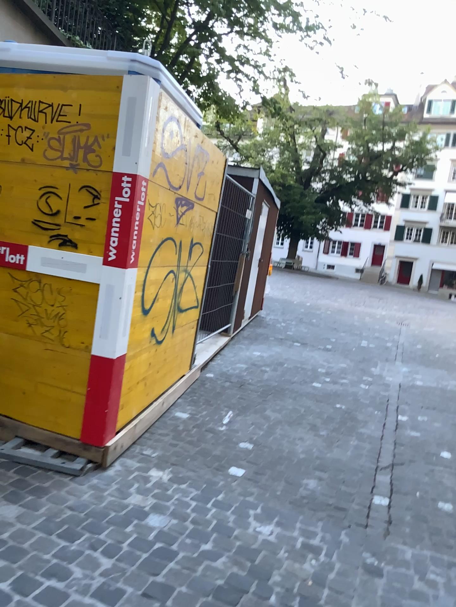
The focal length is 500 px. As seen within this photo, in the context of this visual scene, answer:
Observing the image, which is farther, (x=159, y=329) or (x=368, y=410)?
(x=368, y=410)

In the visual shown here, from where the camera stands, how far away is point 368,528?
103 inches

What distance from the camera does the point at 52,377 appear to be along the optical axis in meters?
2.91

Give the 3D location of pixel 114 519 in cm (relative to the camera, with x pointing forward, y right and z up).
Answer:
(234, -53, -103)

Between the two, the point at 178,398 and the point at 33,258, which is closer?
the point at 33,258

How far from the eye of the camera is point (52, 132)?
9.35 feet

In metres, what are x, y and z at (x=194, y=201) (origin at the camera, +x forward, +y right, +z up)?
(3.92, -0.25, 0.74)

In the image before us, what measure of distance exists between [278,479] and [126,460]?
95cm

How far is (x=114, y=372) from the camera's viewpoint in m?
2.85

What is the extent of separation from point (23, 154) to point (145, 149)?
0.79 m

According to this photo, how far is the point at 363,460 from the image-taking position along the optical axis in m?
3.65

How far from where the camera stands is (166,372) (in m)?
3.97

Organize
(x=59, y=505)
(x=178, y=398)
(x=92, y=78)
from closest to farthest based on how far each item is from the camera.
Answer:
(x=59, y=505), (x=92, y=78), (x=178, y=398)

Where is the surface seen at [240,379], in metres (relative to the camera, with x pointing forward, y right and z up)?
(4.98, 0.13, -0.82)

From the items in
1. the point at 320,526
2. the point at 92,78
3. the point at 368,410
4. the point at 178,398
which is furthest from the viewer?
the point at 368,410

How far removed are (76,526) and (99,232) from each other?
4.79 ft

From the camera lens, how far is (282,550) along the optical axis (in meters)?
2.31

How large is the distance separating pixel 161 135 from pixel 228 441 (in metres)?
2.10

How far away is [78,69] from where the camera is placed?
2865 millimetres

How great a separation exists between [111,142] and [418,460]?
3060 mm

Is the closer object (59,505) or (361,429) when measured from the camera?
(59,505)

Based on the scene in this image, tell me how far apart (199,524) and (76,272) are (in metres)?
1.46

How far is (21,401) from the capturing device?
3021 millimetres
